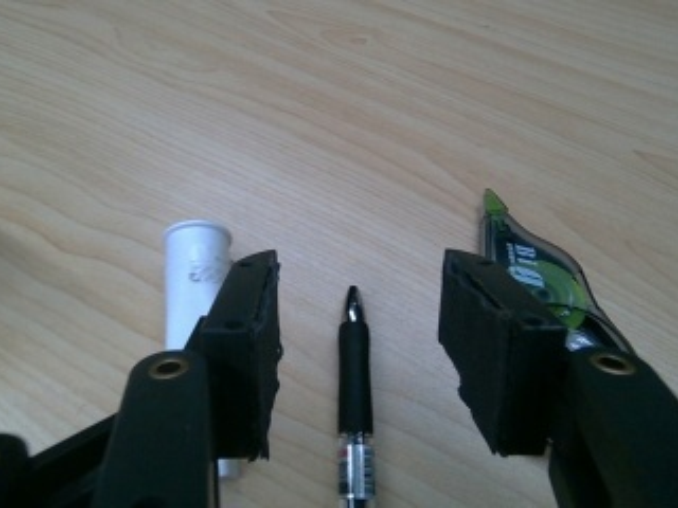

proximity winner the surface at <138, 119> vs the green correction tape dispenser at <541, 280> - The green correction tape dispenser at <541, 280>
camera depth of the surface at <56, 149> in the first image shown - 22.1 centimeters
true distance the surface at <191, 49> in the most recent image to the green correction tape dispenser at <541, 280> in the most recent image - 22.3 centimeters
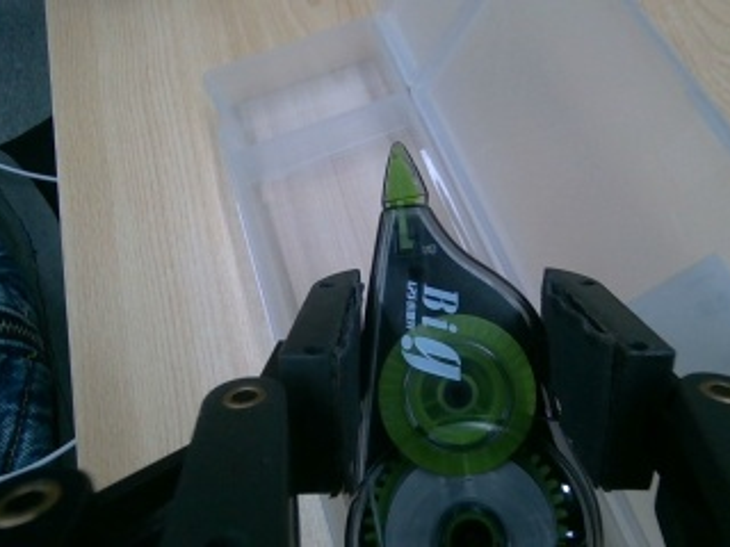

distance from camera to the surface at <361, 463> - 8.6 centimeters
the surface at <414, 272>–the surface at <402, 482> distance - 3.6 centimeters
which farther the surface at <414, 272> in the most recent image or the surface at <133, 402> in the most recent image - The surface at <133, 402> in the most recent image
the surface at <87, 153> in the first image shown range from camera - 22.0 centimeters
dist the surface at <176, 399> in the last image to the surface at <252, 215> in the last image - 7.1 centimeters
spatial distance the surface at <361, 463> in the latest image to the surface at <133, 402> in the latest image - 11.8 centimeters
